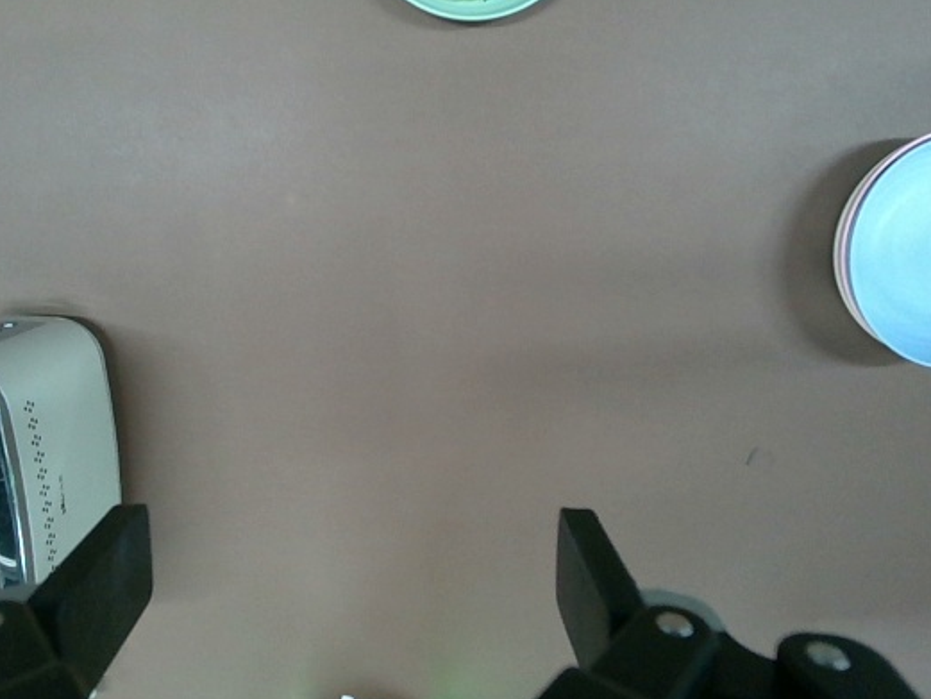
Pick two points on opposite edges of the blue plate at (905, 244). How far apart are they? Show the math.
True span ≈ 17.6 cm
Edge pixels: (905, 151), (905, 356)
Apparent span = 356 − 151 = 205 px
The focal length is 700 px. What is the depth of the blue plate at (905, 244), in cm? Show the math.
Distance = focal length × true span / apparent span = 700 × 17.6 / 205 = 60.1 cm
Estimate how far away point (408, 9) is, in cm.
59.9
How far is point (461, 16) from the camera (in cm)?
58.6
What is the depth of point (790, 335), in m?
0.634
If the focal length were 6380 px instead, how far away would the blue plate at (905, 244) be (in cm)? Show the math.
Distance = focal length × true span / apparent span = 6380 × 17.6 / 205 = 547.7 cm
